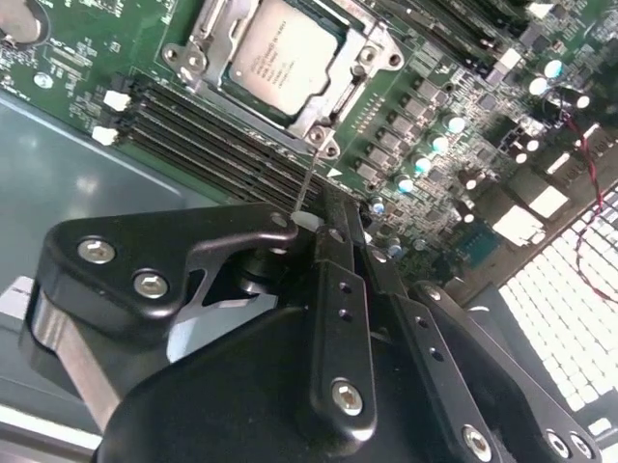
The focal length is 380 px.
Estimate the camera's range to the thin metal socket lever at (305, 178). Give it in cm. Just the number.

22.1

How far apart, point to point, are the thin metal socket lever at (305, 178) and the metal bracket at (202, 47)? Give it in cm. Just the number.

8.6

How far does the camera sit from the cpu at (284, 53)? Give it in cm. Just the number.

18.3

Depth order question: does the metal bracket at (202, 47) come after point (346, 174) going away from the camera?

no

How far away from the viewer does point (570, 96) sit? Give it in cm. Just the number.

19.4

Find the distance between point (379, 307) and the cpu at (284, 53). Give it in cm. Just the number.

13.7

